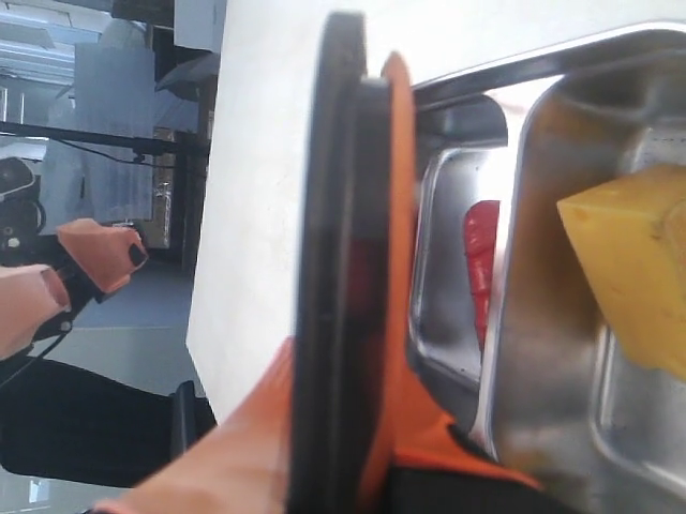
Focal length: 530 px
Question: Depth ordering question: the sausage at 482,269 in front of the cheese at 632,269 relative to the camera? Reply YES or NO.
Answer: NO

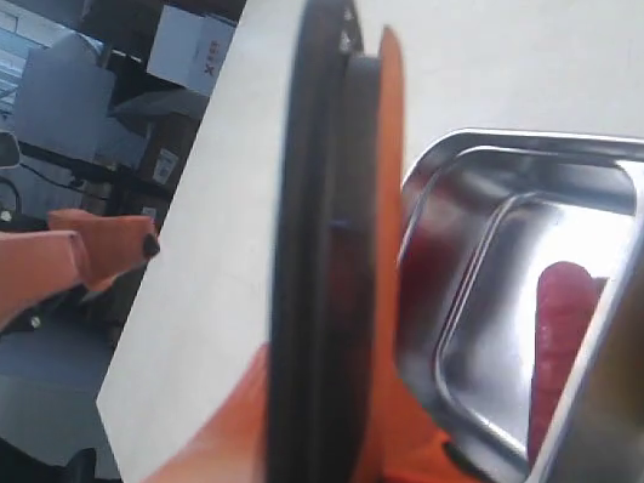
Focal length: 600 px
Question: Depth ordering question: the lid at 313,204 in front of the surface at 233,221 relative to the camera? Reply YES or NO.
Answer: YES

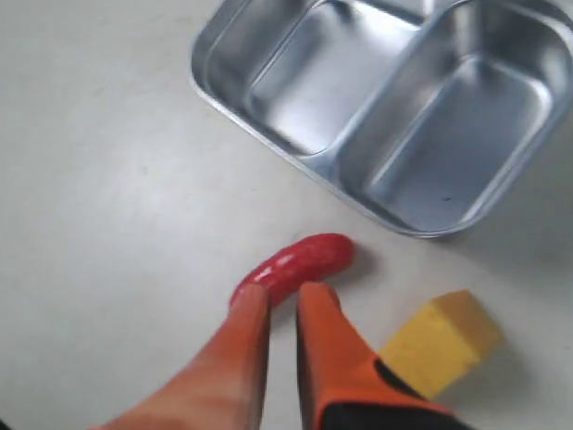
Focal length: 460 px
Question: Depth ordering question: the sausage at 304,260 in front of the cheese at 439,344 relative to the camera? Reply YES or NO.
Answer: NO

